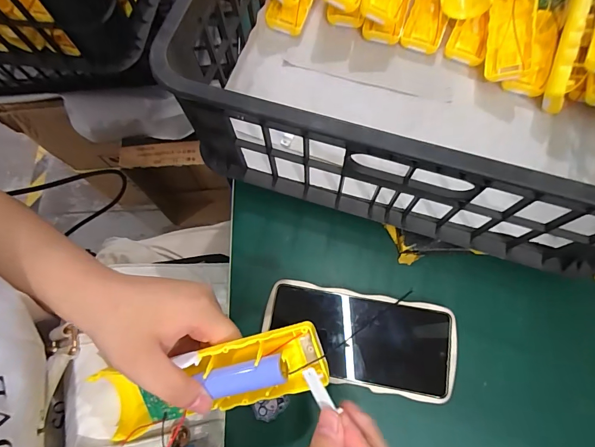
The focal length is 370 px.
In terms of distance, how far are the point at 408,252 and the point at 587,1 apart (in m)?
0.292

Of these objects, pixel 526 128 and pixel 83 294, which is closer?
pixel 83 294

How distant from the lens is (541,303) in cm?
34.4

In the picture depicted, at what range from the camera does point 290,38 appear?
0.421 metres

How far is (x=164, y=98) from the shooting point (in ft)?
2.215

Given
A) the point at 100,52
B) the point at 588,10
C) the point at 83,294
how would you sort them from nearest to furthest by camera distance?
the point at 83,294, the point at 588,10, the point at 100,52

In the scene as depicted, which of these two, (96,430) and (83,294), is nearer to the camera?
(83,294)

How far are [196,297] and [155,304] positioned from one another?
27mm

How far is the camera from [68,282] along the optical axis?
0.256 meters

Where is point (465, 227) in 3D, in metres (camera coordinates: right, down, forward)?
(0.157, 0.003, 0.346)

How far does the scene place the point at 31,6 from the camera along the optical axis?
39.1cm

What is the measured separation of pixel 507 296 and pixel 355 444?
21.9 centimetres

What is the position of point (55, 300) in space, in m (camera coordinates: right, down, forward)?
(-0.163, 0.052, 0.250)

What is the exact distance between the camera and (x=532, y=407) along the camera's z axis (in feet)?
1.048

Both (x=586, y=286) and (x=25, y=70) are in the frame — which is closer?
(x=586, y=286)

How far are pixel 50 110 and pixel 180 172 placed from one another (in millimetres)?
346

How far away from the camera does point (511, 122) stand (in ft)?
1.253

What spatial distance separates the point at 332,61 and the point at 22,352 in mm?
381

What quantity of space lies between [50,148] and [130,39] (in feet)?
1.686

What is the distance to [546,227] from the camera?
11.17 inches

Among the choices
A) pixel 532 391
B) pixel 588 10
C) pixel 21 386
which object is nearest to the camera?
pixel 21 386

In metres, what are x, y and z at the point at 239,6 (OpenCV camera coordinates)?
(-0.056, -0.209, 0.360)

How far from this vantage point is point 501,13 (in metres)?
0.389
